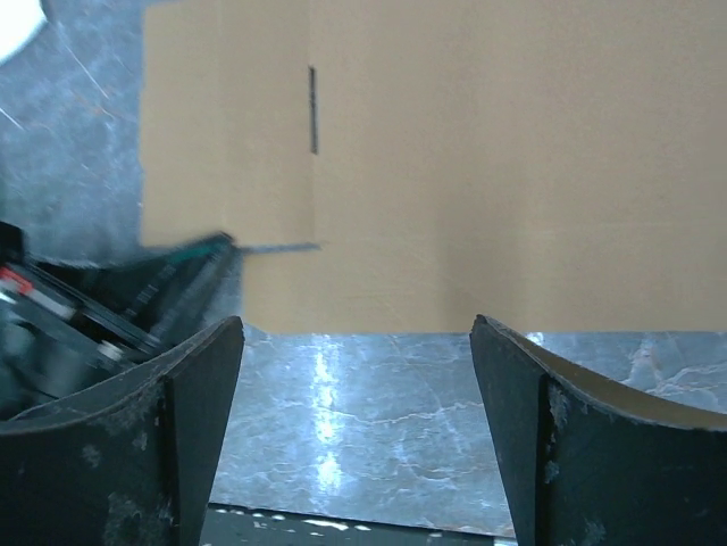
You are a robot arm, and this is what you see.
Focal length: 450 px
Give me the direct distance from the surface at (558, 424) to the surface at (640, 444).

2.6 centimetres

Next, the distance between the surface at (493, 197) and the surface at (393, 495).

19.6 centimetres

Work out how far the surface at (493, 197) is from the camera's viewpoint.

26.9 centimetres

